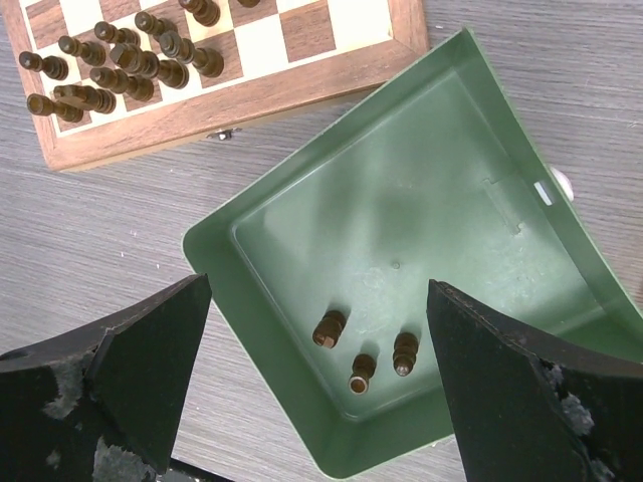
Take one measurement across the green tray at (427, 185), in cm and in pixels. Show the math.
True size ≈ 19.3 cm
Opposite edges: (259, 370), (560, 190)
Size in pixels = √((560 − 259)² + (370 − 190)²) = 351 px
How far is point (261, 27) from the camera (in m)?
0.240
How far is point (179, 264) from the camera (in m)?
0.311
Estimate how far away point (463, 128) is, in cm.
24.4
